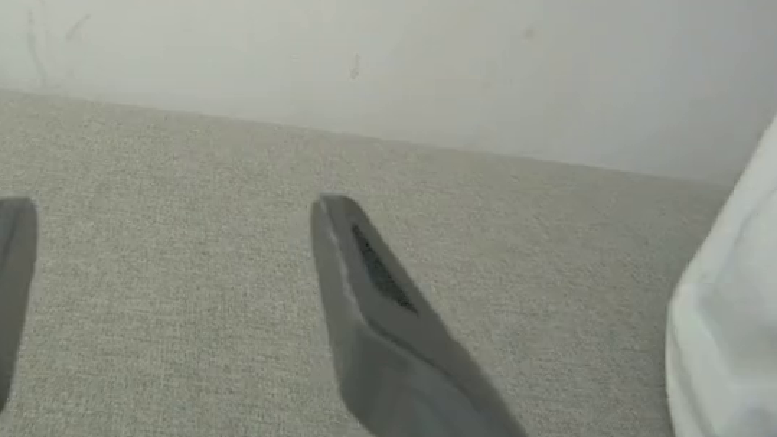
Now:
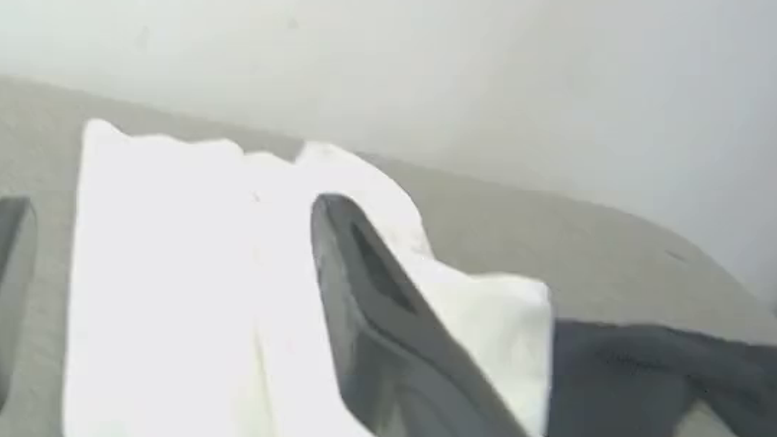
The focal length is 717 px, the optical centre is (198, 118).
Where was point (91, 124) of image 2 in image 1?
[306, 156]
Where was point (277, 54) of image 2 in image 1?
[512, 72]
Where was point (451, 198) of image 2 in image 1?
hidden
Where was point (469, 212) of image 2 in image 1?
out of view
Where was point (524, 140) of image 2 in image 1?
out of view
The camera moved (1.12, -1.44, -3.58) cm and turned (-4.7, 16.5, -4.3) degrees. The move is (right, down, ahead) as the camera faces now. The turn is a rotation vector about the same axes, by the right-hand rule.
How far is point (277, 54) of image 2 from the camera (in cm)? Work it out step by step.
In image 1: (512, 72)
Lens distortion: small
With the camera's turn undone = (512, 72) rotated by (4.7, -16.5, 4.3) degrees = (294, 33)
Shift in y = 33 - 54 = -21 px
Pixels from centre = 33 - 118 = -85 px
Depth = (focal length × move down - pixels from centre × move ahead) / shift = (717 × (-1.44) - (-85) × (-3.58)) / (-21) = (-1032.48 - 304.3) / (-21) = -1336.78 / (-21) = 63.7 cm
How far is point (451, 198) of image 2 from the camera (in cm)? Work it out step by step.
In image 1: hidden, so can't triangulate
Depth ≈ 51.7 cm
